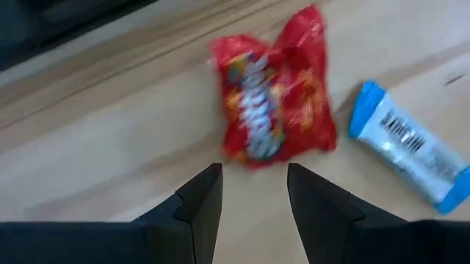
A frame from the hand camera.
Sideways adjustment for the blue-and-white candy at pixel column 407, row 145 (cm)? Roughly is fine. Right: 9 centimetres.
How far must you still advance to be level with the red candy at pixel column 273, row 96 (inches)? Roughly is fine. Around 1 inch.
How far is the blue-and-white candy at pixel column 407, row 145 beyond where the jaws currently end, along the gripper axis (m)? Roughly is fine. Around 0.03 metres.
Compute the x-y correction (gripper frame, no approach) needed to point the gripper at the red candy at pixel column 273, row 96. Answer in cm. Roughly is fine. Shift 1 centimetre right and 3 centimetres up.
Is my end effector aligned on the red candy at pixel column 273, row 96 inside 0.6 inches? No.
